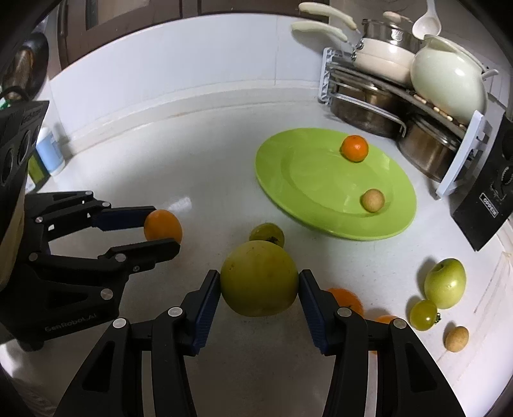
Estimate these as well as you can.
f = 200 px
Input: With view-space z negative in front of the camera, would the small green tomato @ 267,233 or the large yellow-green fruit @ 259,278 have a z of greater magnitude? Answer the small green tomato @ 267,233 or the large yellow-green fruit @ 259,278.
Output: the small green tomato
Input: Using a camera frame where z increases straight out from the lens, is the z value of the small green tomato @ 267,233 smaller than that of the large yellow-green fruit @ 259,278?
Output: no
